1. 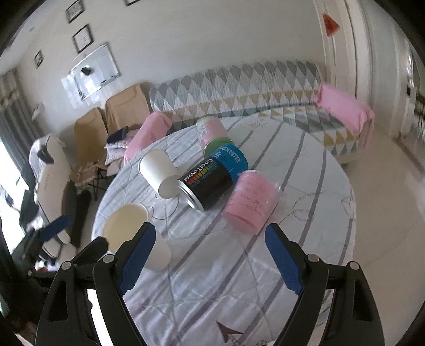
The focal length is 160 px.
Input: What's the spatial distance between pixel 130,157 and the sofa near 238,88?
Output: Approximately 38.3 inches.
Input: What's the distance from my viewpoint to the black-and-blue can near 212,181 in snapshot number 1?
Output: Approximately 9.5 inches.
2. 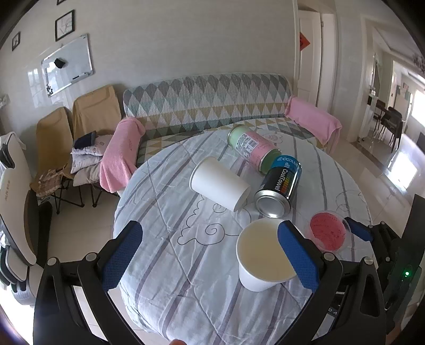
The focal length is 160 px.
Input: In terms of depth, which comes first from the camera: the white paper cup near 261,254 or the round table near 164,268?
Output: The white paper cup.
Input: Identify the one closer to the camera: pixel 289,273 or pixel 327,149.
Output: Pixel 289,273.
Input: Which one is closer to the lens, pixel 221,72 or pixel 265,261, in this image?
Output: Pixel 265,261.
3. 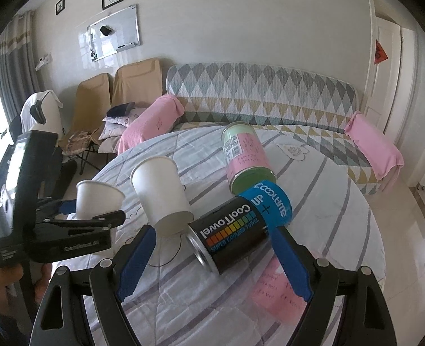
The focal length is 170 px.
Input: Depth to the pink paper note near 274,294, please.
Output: Approximately 4.3 inches.
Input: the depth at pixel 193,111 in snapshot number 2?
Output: Approximately 49.4 inches.
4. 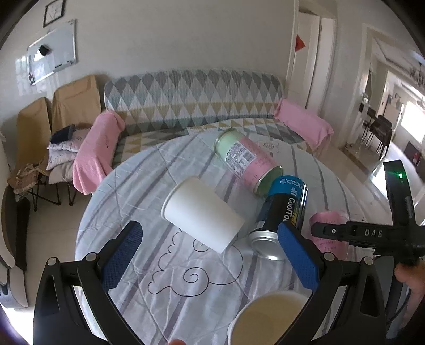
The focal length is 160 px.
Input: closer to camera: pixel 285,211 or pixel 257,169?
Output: Pixel 285,211.
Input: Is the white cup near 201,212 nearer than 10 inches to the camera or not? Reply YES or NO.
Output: YES.
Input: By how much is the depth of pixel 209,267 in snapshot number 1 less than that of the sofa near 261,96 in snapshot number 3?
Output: 36.7 inches.
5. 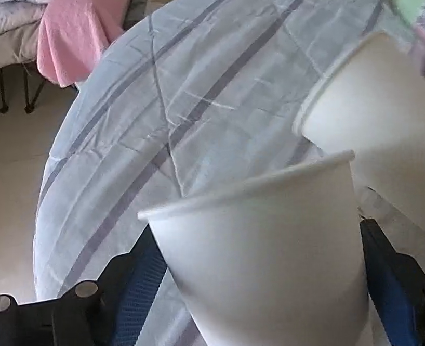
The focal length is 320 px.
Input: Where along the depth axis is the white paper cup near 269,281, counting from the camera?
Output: Approximately 2.9 inches.
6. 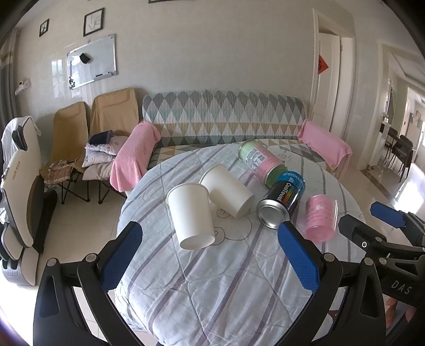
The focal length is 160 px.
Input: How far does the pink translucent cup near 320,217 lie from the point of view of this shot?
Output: Approximately 8.4 inches.
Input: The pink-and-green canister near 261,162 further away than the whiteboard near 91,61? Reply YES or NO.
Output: NO.
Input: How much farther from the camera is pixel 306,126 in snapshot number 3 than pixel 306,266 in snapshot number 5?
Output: 43.0 inches.
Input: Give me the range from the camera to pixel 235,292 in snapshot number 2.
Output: Approximately 6.7 inches.
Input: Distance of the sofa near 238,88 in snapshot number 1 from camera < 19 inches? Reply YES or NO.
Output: NO.
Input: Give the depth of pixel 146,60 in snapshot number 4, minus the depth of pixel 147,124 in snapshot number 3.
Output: 5.7 inches.
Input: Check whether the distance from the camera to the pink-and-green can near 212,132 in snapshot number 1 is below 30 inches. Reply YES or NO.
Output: YES.
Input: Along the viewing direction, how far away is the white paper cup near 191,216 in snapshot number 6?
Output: Approximately 8.8 inches.
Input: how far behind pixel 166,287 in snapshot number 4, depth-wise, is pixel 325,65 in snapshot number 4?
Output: Approximately 53.8 inches.
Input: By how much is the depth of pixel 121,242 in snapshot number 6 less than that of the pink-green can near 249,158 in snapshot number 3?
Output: 5.7 inches.
